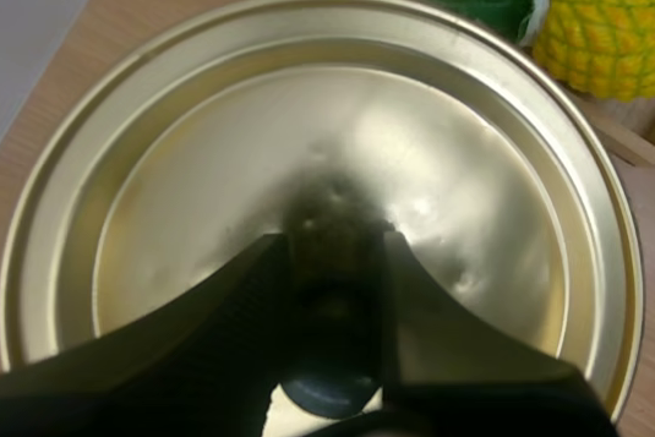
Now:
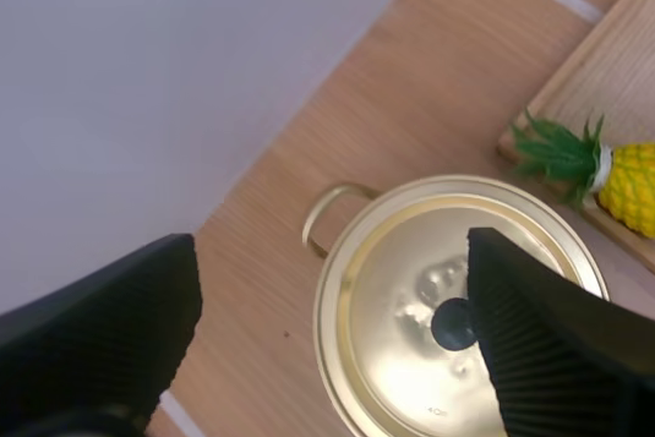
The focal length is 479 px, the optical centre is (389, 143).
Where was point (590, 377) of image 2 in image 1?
on the gripper
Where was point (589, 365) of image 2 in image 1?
on the gripper
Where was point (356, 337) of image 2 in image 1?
hidden
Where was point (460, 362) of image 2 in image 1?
hidden
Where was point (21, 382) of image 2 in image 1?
on the gripper
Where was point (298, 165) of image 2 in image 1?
[111, 65]
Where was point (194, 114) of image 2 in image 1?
out of view
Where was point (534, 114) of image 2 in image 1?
out of view
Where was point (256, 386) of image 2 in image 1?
hidden
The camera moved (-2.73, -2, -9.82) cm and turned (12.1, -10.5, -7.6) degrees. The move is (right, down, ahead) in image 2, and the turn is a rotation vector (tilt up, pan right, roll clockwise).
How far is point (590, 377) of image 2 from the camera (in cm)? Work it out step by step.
Match in image 1: it moves with the camera, so can't triangulate
Estimated depth ≈ 6.0 cm
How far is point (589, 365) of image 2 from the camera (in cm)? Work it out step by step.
Match in image 1: it moves with the camera, so can't triangulate
Estimated depth ≈ 6.0 cm
